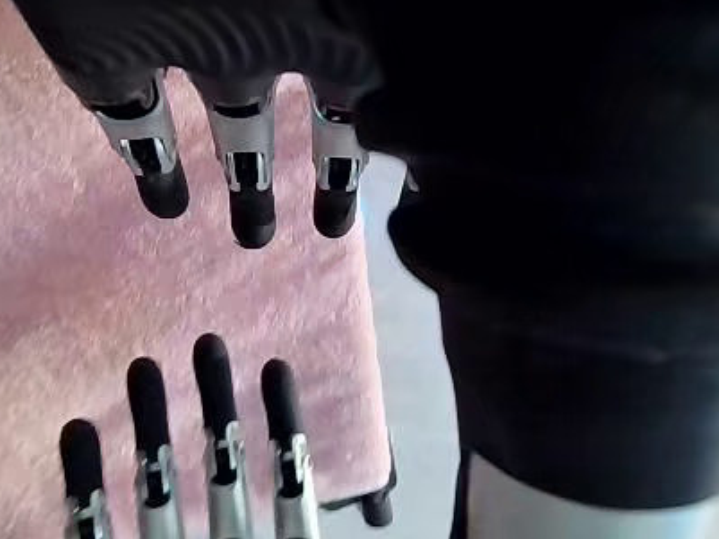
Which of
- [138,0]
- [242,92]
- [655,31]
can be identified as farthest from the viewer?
[242,92]

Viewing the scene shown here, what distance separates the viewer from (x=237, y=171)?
0.538 ft

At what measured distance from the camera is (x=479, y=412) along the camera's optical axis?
81 mm

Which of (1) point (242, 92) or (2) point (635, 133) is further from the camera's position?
(1) point (242, 92)

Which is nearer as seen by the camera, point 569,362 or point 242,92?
point 569,362

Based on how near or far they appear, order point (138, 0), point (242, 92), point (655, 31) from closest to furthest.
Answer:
1. point (655, 31)
2. point (138, 0)
3. point (242, 92)

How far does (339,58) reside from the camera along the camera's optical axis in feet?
0.24

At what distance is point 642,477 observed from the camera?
7.0 centimetres

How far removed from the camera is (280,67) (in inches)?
3.27

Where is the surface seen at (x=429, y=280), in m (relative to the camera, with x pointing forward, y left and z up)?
(0.075, -0.009, -0.002)

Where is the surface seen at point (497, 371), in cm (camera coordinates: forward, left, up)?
(6.9, -1.7, -1.3)

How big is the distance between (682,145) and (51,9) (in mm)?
76

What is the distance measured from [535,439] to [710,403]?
0.02m

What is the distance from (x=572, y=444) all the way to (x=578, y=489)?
2.3cm

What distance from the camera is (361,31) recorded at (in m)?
0.06

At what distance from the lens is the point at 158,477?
0.17 meters

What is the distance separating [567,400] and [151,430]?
15.5 centimetres

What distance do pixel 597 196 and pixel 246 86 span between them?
2.72 inches

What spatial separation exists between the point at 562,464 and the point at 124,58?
0.09m

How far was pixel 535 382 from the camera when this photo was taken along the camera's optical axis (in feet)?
0.22

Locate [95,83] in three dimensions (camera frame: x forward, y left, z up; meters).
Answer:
(0.092, 0.045, 0.032)

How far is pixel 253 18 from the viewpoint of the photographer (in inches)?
2.78
